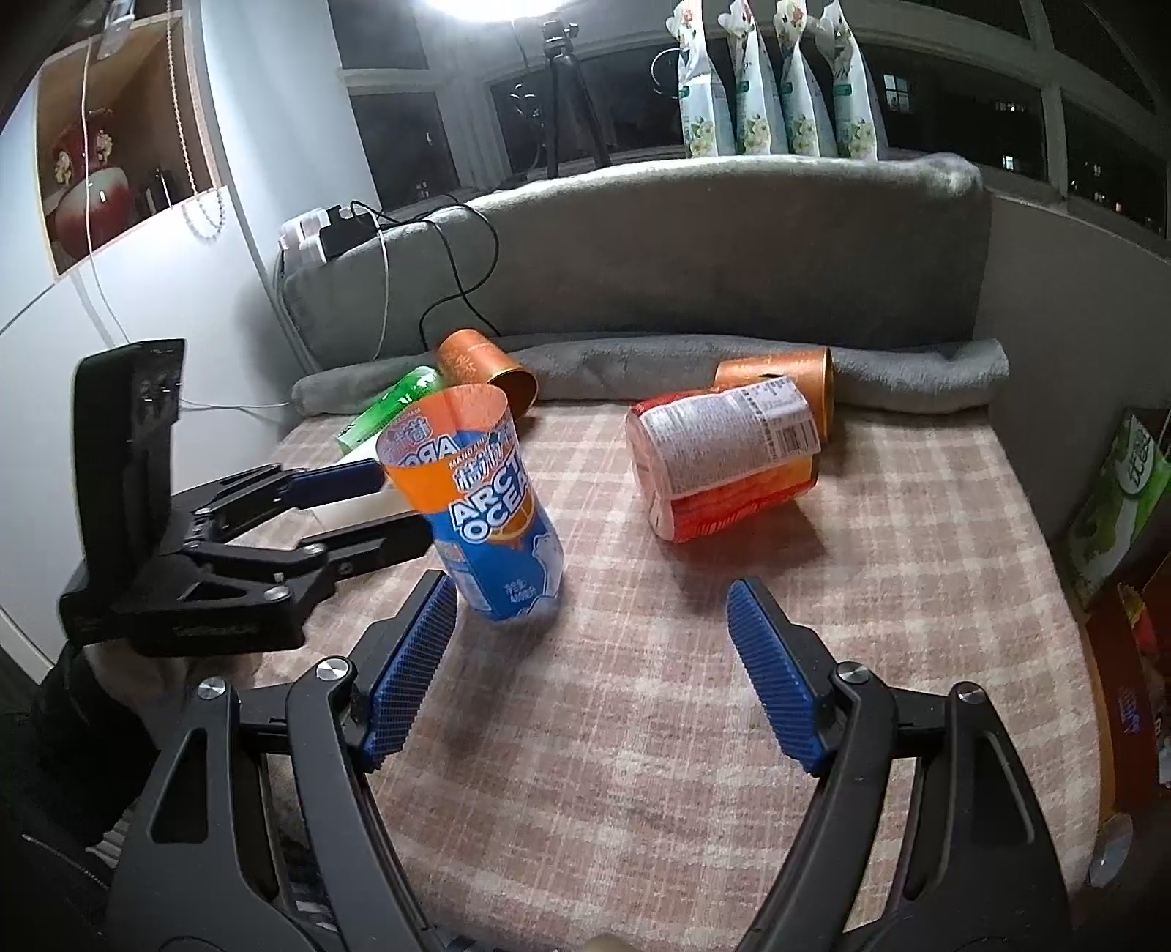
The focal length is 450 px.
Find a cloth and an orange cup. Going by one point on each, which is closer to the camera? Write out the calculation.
Cloth: pixel (591, 775), depth ≈ 17.1 cm
Orange cup: pixel (469, 358), depth ≈ 38.1 cm
Depths: 17.1 < 38.1
Closer: cloth
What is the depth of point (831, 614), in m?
0.207
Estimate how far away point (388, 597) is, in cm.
28.4
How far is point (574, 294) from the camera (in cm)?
41.5
